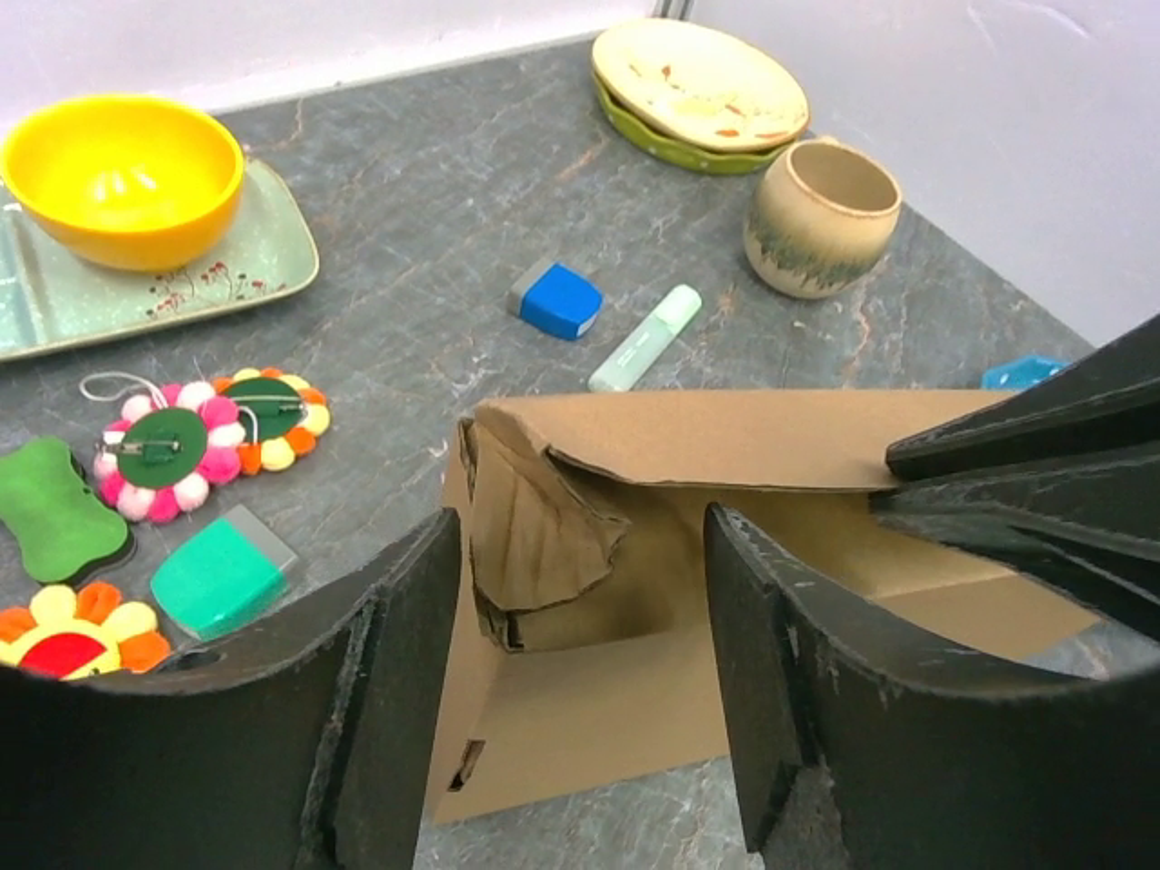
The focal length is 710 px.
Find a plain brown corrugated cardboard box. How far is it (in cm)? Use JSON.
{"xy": [582, 671], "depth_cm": 16.0}
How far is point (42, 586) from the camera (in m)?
0.31
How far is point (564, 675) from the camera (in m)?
0.16
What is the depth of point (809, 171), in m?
0.51
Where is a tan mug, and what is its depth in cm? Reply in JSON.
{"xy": [827, 203], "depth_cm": 46.1}
